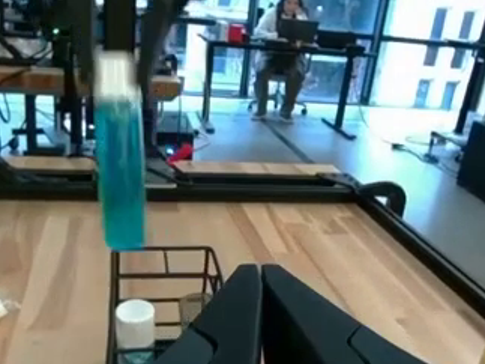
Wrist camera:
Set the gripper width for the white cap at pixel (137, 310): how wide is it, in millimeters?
Something like 21 millimeters.
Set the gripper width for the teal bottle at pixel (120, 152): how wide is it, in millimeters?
Something like 22 millimeters.
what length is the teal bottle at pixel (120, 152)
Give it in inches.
I'd guess 3.6 inches.
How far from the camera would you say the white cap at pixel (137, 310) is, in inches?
The white cap at pixel (137, 310) sits about 11.0 inches away.
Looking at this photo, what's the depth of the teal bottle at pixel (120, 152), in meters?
Approximately 0.226 meters.
